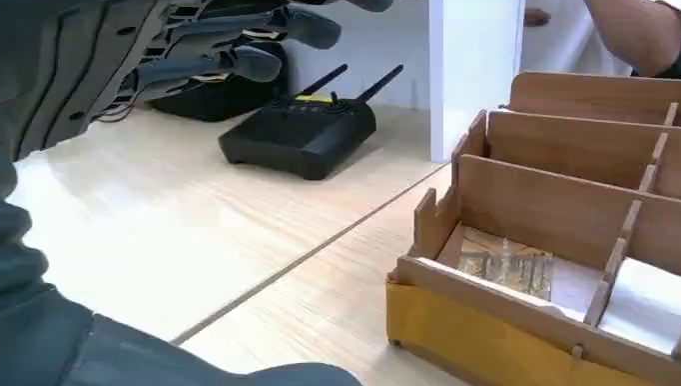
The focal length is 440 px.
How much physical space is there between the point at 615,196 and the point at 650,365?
0.282 ft

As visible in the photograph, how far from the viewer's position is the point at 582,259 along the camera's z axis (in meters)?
0.251

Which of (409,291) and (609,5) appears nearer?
(409,291)

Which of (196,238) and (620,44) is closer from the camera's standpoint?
(196,238)

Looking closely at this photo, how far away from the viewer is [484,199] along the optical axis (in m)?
0.275

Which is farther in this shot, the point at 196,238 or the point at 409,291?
the point at 196,238

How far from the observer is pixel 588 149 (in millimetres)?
265

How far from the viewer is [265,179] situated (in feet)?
1.697

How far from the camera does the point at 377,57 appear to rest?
2.320 feet

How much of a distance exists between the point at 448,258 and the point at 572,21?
2.058ft

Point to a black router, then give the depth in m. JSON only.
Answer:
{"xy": [302, 134], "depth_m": 0.515}

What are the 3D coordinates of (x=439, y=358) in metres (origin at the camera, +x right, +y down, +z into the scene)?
(0.057, 0.095, 0.250)

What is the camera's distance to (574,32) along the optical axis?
0.723 meters

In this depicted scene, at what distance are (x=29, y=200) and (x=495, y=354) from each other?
57.4 centimetres

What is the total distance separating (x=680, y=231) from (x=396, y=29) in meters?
0.537

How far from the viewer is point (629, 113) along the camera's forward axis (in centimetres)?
26.9

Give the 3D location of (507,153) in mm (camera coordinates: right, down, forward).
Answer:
(113, -27, 297)

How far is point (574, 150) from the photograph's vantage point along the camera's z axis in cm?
27.0
